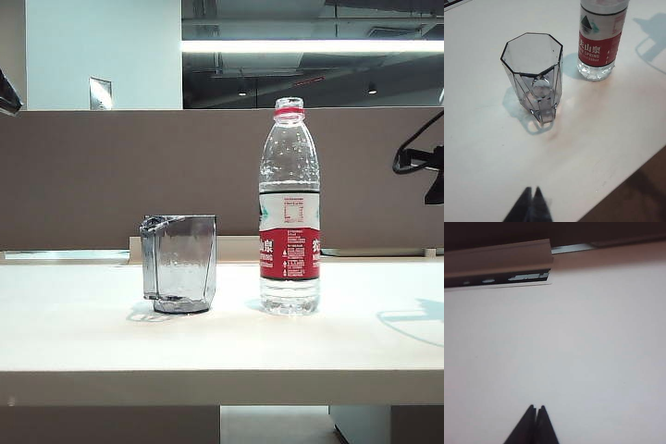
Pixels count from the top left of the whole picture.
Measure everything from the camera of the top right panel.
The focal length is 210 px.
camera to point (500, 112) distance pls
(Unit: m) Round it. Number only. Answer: 0.34
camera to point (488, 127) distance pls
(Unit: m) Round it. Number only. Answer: 0.33
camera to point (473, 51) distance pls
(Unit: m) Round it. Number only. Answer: 0.43
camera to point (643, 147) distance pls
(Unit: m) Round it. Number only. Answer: 0.30
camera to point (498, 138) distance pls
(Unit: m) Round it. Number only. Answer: 0.32
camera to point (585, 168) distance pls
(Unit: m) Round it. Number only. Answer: 0.28
